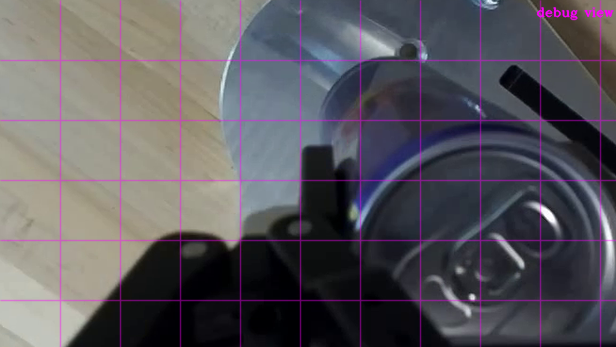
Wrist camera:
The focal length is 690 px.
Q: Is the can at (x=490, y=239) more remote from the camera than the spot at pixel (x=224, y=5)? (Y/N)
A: N
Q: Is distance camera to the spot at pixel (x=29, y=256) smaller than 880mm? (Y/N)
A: Y
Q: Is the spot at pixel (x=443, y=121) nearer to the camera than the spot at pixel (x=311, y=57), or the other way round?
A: The spot at pixel (x=443, y=121)
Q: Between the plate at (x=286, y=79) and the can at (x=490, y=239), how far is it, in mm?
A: 220mm
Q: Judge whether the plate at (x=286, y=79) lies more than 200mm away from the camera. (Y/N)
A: Y
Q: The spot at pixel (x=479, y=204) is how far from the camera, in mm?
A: 128mm
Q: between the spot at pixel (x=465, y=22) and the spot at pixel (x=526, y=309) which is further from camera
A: The spot at pixel (x=465, y=22)
